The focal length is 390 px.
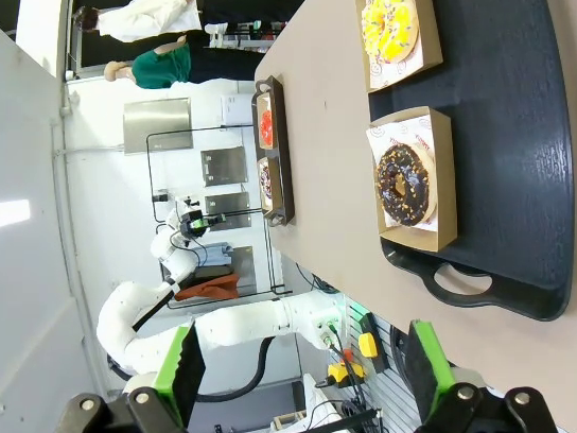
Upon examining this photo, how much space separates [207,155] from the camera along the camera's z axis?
4.255m

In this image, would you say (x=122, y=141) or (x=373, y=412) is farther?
(x=122, y=141)

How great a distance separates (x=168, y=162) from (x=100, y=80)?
135.3 centimetres

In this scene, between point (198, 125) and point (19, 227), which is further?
point (198, 125)

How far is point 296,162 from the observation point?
87.8 cm

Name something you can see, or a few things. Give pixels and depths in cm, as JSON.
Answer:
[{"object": "chocolate donut", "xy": [405, 184], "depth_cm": 39.6}, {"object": "yellow donut", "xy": [391, 21], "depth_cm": 37.7}]

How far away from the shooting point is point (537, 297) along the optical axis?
0.861ft

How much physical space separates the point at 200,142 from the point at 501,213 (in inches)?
164.58

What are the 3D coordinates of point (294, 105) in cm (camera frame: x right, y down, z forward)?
(1.2, -24.8, 83.7)

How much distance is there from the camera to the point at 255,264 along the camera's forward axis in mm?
4442

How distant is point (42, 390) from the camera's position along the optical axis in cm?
256.8

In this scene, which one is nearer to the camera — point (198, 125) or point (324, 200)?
point (324, 200)

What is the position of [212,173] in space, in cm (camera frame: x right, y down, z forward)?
(-85.7, -48.6, 428.0)

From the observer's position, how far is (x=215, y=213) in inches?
170.87

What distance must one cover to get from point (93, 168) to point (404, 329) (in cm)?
432.5

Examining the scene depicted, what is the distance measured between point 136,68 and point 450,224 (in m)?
2.839

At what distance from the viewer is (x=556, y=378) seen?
0.250 metres

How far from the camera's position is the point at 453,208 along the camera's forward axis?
36.0 centimetres
